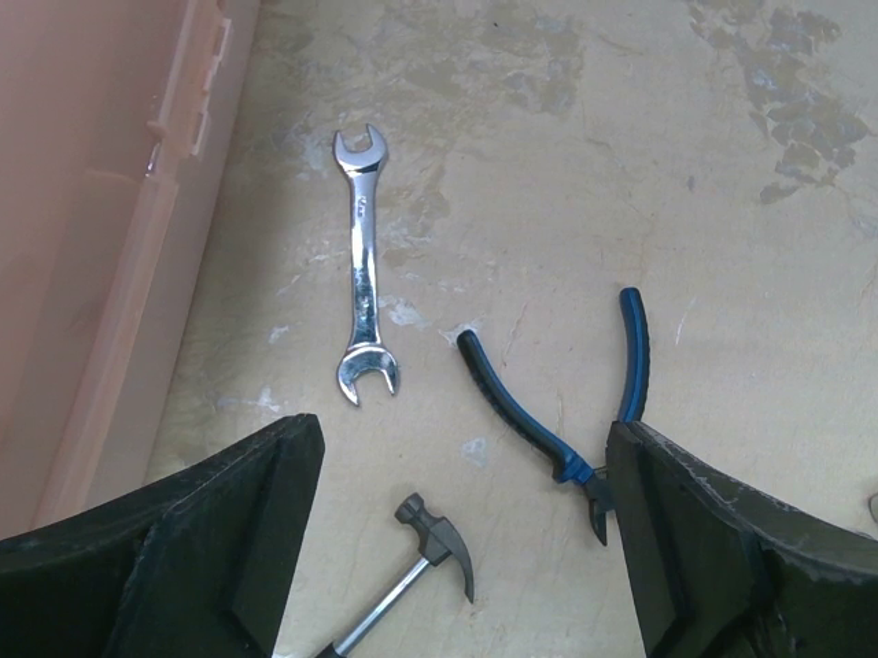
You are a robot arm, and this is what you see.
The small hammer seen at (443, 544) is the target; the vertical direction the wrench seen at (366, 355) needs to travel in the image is down.
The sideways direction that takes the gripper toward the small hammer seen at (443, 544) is left.
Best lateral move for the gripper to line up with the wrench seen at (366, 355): left.
